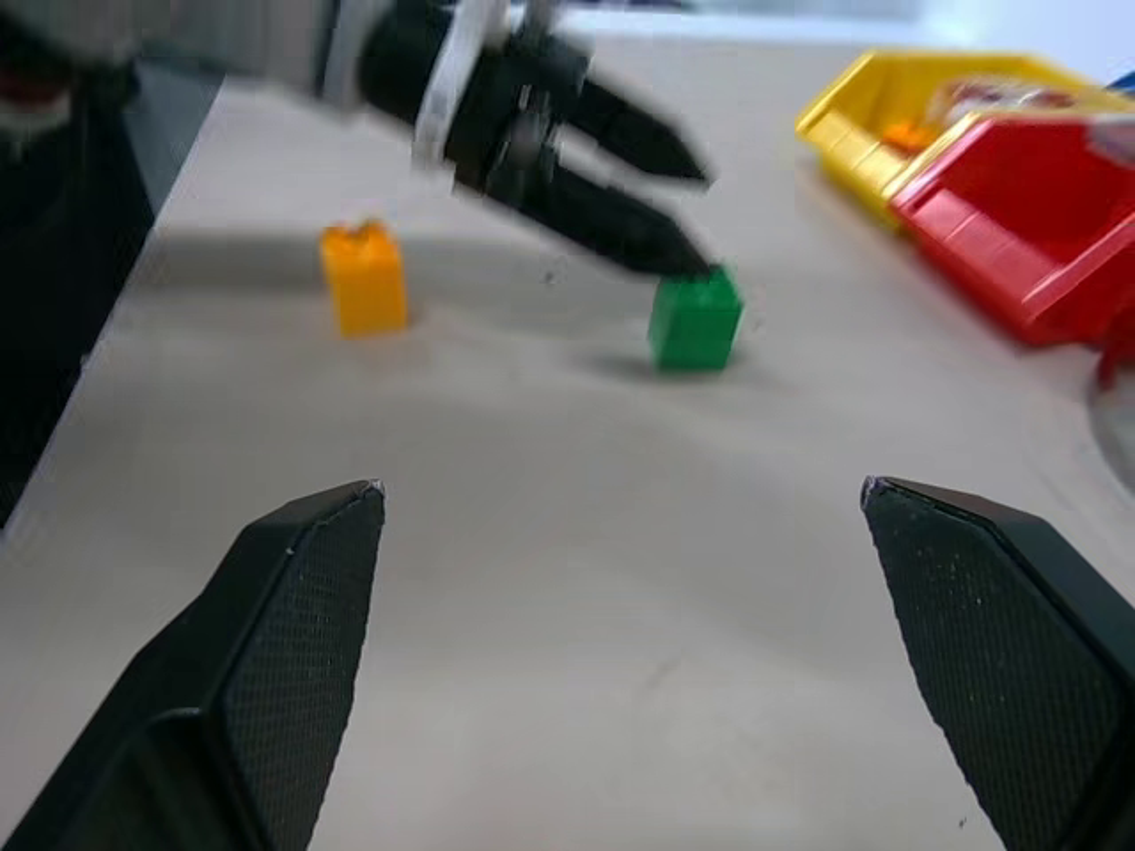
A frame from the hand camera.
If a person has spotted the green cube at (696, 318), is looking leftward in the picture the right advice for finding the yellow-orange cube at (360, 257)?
Yes
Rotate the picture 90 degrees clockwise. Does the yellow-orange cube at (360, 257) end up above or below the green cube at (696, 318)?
Above
